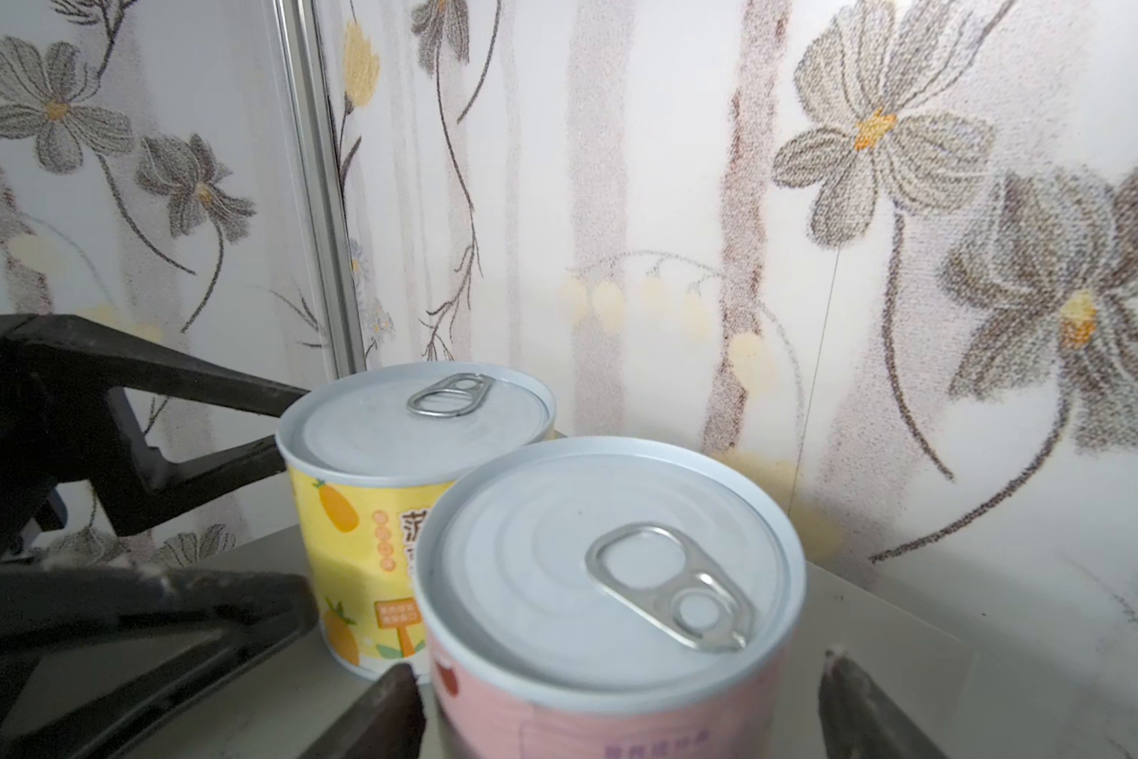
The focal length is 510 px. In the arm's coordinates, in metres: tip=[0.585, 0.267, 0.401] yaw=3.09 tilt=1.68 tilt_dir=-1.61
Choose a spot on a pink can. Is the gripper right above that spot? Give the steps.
Pink can: pixel (612, 565)
Spot straight below the gripper: (613, 692)
Offset right in the image ~ -0.001 m
Offset up in the image ~ 0.009 m
Image right, in the arm's axes = (cos(yaw), sin(yaw)) = (cos(3.09), sin(3.09)) = (-0.999, 0.052)
Image up, in the arm's axes = (-sin(yaw), cos(yaw)) = (-0.052, -0.999)
Move = offset right * image right + offset up * image up = -0.001 * (-0.999, 0.052) + 0.009 * (-0.052, -0.999) = (0.001, -0.009) m
Goal = tip + move = (0.585, 0.267) + (0.001, -0.009) = (0.586, 0.258) m
Distance to move = sqrt(0.001**2 + (-0.009)**2) = 0.009 m
Lined up (within 0.02 m)? 0.009 < 0.02, so yes
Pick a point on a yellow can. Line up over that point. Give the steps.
Yellow can: pixel (378, 437)
Spot straight below the gripper: (613, 692)
Offset right in the image ~ -0.065 m
Offset up in the image ~ 0.056 m
Image right, in the arm's axes = (cos(yaw), sin(yaw)) = (cos(3.09), sin(3.09)) = (-0.999, 0.052)
Image up, in the arm's axes = (-sin(yaw), cos(yaw)) = (-0.052, -0.999)
Move = offset right * image right + offset up * image up = -0.065 * (-0.999, 0.052) + 0.056 * (-0.052, -0.999) = (0.062, -0.059) m
Goal = tip + move = (0.585, 0.267) + (0.062, -0.059) = (0.647, 0.208) m
Distance to move = sqrt(0.062**2 + (-0.059)**2) = 0.086 m
Lined up already (within 0.02 m)? 0.086 >= 0.02, so no
